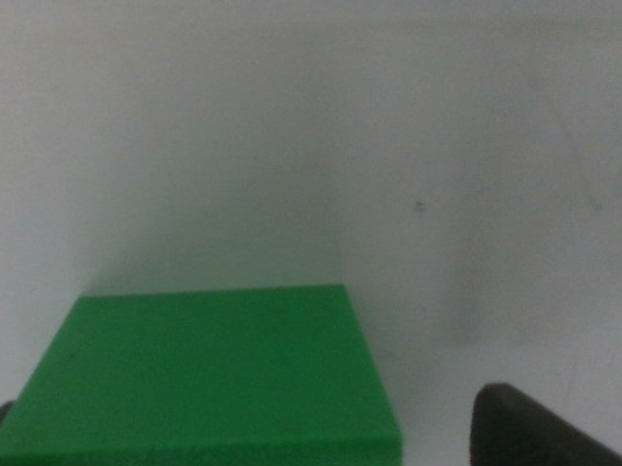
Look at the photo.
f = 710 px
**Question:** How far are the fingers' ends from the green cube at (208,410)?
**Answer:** About 3.0 centimetres.

